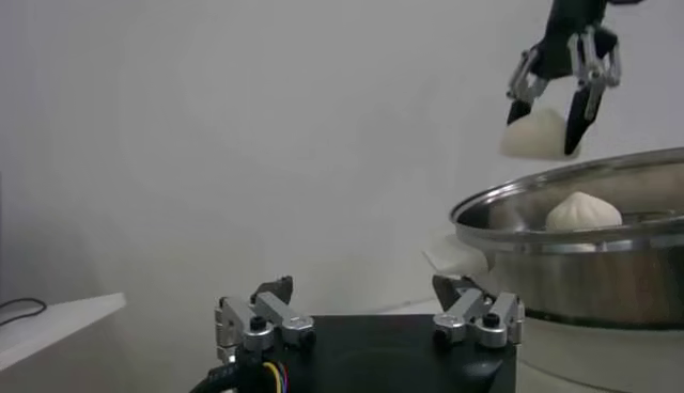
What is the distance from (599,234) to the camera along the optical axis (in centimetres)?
23.3

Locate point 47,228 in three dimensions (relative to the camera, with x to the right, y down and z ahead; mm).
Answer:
(-610, 58, 712)

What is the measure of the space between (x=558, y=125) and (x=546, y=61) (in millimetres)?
77

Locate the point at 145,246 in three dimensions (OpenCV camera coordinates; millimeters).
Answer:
(-406, 94, 711)

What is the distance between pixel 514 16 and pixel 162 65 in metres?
0.658

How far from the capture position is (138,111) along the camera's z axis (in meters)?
0.674

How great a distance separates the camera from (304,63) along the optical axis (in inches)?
25.71

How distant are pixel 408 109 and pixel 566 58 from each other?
0.328 metres

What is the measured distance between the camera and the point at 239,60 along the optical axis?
655 mm

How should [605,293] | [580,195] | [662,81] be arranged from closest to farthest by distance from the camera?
[605,293] → [580,195] → [662,81]

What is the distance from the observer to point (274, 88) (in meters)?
0.661

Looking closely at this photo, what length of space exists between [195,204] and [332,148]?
0.970 feet

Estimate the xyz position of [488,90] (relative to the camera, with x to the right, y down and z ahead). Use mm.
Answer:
(268, -204, 651)

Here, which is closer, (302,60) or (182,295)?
(302,60)

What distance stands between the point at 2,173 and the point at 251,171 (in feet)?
1.666

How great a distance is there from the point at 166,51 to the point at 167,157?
0.651 feet

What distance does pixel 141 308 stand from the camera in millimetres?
730

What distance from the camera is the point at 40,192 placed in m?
0.703

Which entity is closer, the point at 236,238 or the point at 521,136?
the point at 521,136

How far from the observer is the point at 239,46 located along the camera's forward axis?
2.139 ft

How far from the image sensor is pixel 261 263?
0.709 metres

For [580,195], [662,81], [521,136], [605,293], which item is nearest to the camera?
[605,293]

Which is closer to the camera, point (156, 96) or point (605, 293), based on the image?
point (605, 293)
